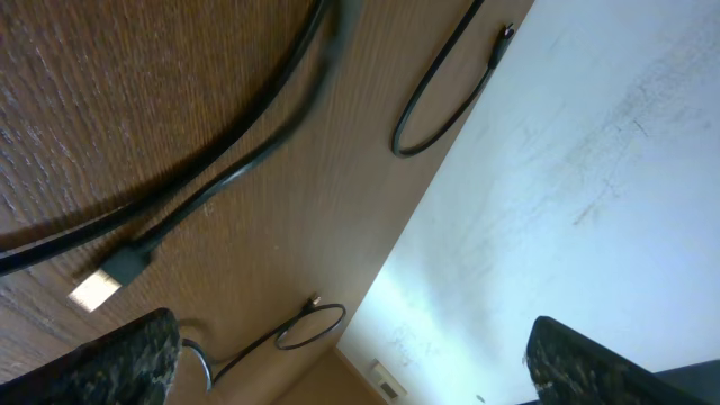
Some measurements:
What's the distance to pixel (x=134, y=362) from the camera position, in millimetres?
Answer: 75 mm
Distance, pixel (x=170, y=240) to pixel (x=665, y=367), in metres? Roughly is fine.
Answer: 0.56 m
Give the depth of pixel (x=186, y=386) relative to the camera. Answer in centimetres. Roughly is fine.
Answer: 36 cm
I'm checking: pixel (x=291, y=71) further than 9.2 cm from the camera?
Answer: Yep
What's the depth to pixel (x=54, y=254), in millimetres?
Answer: 137 mm
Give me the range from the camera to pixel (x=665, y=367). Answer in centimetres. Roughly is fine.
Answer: 44 cm
